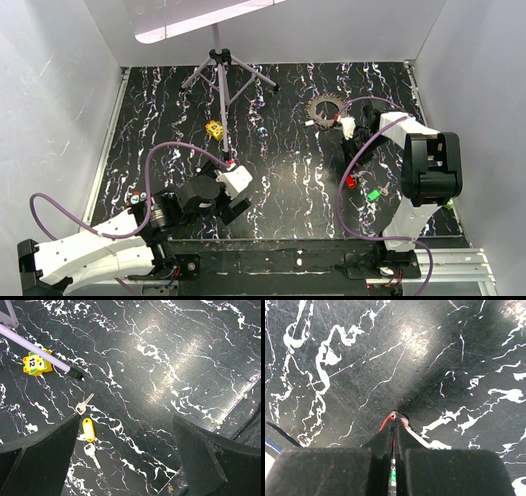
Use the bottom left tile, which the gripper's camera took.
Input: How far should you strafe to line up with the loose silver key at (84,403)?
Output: 0.088 metres to the left.
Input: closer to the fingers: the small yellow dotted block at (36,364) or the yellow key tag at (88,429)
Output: The yellow key tag.
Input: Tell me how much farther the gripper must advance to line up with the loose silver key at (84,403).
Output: ~0.127 metres.
